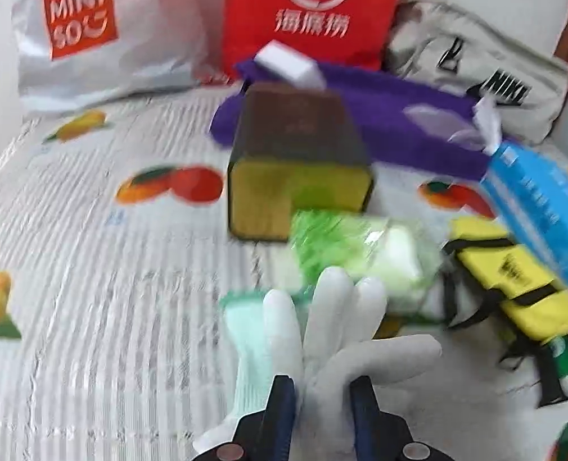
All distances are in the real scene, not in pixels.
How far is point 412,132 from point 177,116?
0.236 m

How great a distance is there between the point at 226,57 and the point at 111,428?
1.480 feet

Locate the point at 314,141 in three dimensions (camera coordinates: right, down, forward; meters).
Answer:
(0.016, -0.052, 0.193)

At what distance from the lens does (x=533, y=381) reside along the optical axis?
153 mm

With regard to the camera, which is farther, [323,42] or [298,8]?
[323,42]

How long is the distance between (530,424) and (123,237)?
10.81 inches

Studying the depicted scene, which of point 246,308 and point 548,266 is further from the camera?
point 548,266

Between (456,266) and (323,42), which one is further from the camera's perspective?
(323,42)

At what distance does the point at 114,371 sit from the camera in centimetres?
14.3

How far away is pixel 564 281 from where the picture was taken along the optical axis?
0.194m

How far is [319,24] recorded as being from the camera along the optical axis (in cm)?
41.1

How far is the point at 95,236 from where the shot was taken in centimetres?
21.0

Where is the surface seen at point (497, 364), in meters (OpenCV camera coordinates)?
(0.125, 0.074, 0.162)

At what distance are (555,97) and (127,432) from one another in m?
0.715

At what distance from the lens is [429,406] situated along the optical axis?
0.142 m

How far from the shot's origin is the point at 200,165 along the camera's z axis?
0.910 feet

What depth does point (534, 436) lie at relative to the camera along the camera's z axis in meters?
0.127
